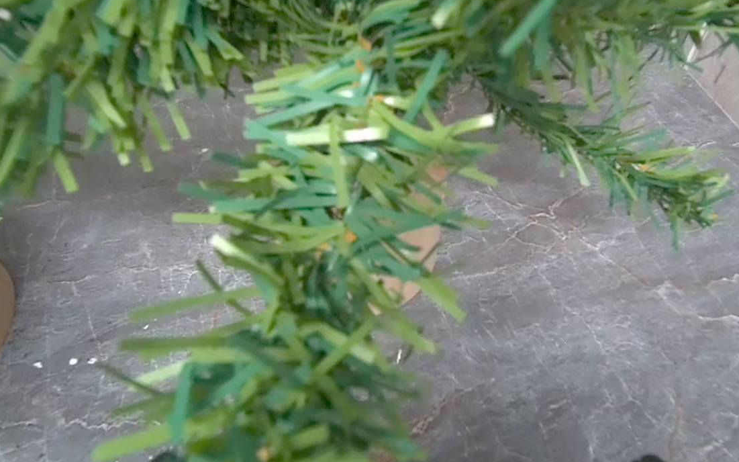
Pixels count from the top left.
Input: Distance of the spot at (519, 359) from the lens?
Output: 0.195 m
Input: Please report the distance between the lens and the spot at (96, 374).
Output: 0.200 m
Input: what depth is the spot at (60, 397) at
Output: 0.194 m
